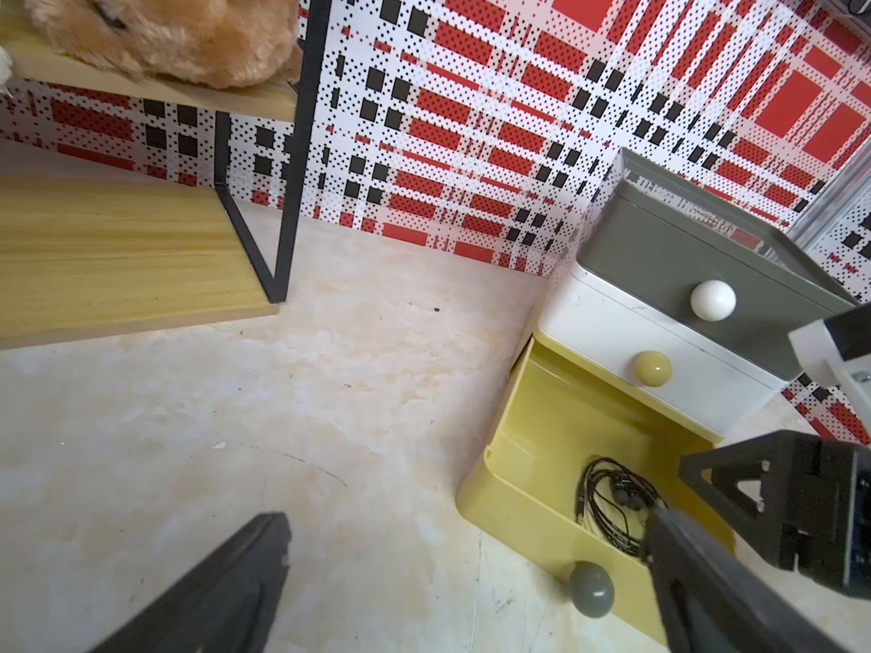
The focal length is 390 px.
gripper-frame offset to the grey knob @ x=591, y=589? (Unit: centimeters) Right: 7.8 cm; down: 16.8 cm; forward: 8.2 cm
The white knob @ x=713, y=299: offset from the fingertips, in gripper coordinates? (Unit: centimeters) Right: 18.0 cm; down: 3.2 cm; forward: 19.4 cm
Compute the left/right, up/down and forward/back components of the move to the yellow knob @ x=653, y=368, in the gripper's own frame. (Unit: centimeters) Right: 15.5 cm; down: 9.6 cm; forward: 20.5 cm
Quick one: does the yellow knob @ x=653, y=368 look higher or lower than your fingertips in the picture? Higher
